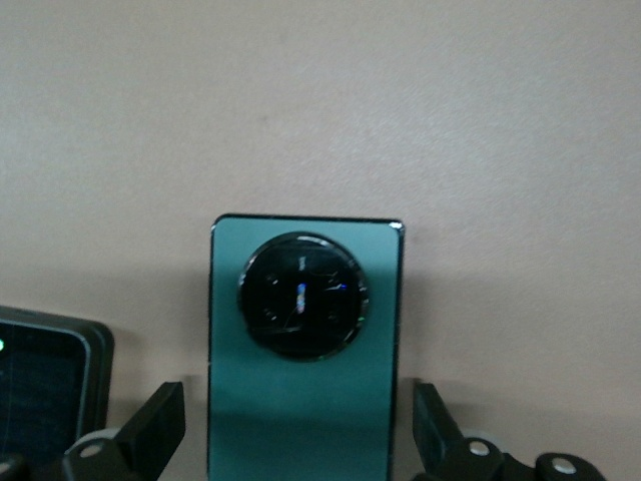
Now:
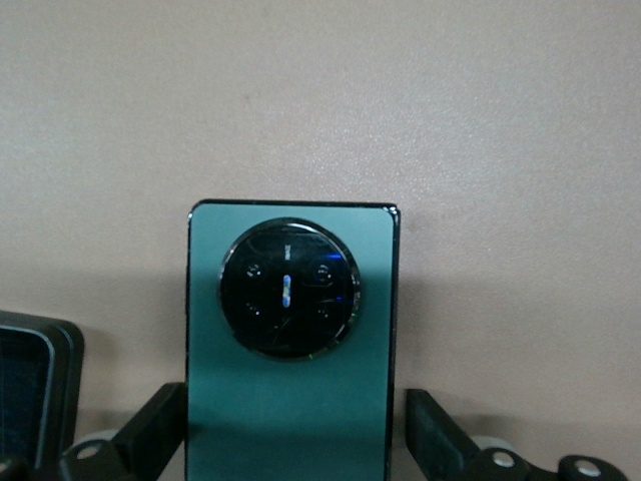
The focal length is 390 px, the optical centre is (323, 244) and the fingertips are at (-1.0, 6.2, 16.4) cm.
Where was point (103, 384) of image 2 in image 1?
[132, 378]
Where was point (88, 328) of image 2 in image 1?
[118, 328]
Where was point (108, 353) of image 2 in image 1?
[136, 351]
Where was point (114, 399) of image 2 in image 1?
[142, 391]
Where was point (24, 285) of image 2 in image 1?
[59, 289]
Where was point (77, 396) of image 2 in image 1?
[108, 389]
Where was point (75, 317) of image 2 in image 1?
[106, 318]
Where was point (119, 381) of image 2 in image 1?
[146, 376]
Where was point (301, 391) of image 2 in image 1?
[313, 388]
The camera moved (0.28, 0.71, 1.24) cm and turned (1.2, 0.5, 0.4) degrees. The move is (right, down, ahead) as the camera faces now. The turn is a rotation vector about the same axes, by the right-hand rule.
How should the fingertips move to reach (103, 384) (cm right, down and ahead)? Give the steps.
Same point in image 1: (132, 378)
Lens distortion: small
Without the rotation = (132, 378) rotated by (-1.2, -0.5, -0.4) degrees = (127, 389)
Disparity in x = 127 − 103 = 24 px
Pixels from centre = 127 − 323 = -196 px
Depth = (focal length × move right − pixels from centre × move ahead) ÷ disparity = (390 × 0.28 − (-196) × 1.24) ÷ 24 = (109.2 − (-243.04)) ÷ 24 = 352.24 ÷ 24 = 14.7 cm
Right of the camera = (x − centre x) × depth ÷ focal length = (103 − 323) × 14.7 ÷ 390 = -8.3 cm
Down from the camera = (y − centre y) × depth ÷ focal length = (384 − 244) × 14.7 ÷ 390 = 5.3 cm
Offset = (right, down, depth) − fingertips = (-8.3, 5.3, 14.7) − (-1.0, 6.2, 16.4) = (-7.3, -0.9, -1.7) cm
Between the fingers? no
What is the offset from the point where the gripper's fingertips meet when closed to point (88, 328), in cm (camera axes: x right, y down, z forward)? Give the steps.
Same point in image 1: (118, 328)
Lens distortion: small
Without the rotation = (118, 328) rotated by (-1.2, -0.5, -0.4) degrees = (113, 338)
Disparity in x = 113 − 88 = 25 px
Pixels from centre = 113 − 323 = -210 px
Depth = (focal length × move right − pixels from centre × move ahead) ÷ disparity = (390 × 0.28 − (-210) × 1.24) ÷ 25 = (109.2 − (-260.4)) ÷ 25 = 369.6 ÷ 25 = 14.8 cm
Right of the camera = (x − centre x) × depth ÷ focal length = (88 − 323) × 14.8 ÷ 390 = -8.9 cm
Down from the camera = (y − centre y) × depth ÷ focal length = (328 − 244) × 14.8 ÷ 390 = 3.2 cm
Offset = (right, down, depth) − fingertips = (-8.9, 3.2, 14.8) − (-1.0, 6.2, 16.4) = (-7.9, -3.0, -1.6) cm
Between the fingers? no
